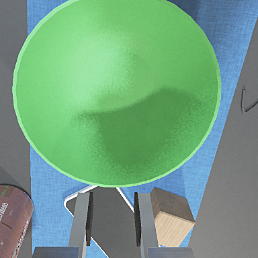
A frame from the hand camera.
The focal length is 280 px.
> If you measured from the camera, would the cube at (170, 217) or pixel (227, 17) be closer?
Should be pixel (227, 17).
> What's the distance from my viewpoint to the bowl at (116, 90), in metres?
Looks like 0.300 metres.
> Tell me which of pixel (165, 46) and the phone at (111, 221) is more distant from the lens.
That would be the phone at (111, 221).
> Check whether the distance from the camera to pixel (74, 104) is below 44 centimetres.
yes
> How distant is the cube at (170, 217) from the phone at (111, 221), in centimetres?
I get 8.9 centimetres.
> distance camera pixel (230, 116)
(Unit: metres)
It's about 0.326 metres away.
